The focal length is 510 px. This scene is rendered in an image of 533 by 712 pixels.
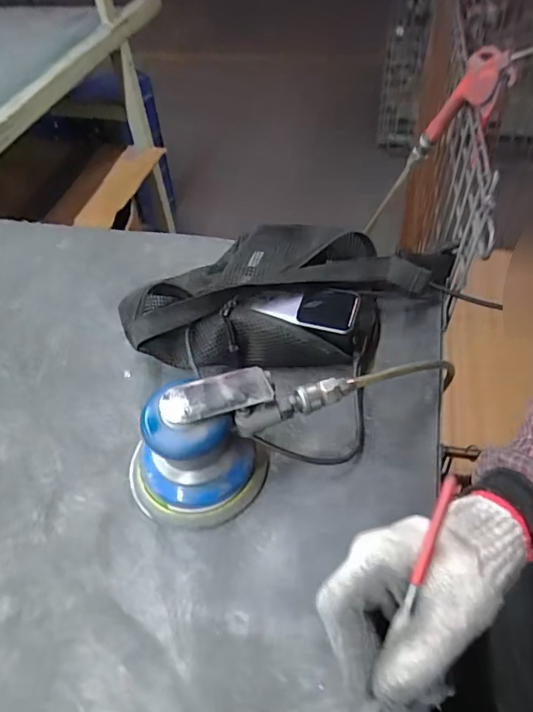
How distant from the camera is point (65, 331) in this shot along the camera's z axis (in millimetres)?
584

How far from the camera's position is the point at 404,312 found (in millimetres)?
570

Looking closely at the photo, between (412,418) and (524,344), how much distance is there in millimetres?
589

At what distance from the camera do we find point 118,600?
38.9cm

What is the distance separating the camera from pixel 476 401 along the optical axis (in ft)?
3.247

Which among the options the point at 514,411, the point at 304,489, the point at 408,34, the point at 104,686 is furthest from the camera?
the point at 408,34

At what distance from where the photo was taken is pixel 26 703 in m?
0.347

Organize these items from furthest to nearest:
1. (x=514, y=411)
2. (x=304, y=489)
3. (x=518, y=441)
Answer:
(x=514, y=411)
(x=304, y=489)
(x=518, y=441)

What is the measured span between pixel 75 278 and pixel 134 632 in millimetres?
424

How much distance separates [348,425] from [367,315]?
14.2 centimetres

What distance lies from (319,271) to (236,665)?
355mm

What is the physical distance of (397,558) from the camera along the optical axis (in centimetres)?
30.9

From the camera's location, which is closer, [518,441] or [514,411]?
[518,441]

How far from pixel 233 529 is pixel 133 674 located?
4.72 inches

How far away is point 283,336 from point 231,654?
27.2 centimetres

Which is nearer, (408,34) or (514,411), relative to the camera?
(514,411)

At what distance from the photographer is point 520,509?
0.348 metres

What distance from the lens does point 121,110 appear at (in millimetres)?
1478

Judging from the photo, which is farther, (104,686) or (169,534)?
(169,534)

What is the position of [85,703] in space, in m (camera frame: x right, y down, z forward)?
(-0.122, 0.234, 0.346)

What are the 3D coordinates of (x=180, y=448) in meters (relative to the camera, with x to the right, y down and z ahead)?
(-0.064, 0.069, 0.385)

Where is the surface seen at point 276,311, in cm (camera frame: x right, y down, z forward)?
(1.0, -4.4, 51.0)

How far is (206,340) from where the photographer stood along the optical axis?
1.666 feet
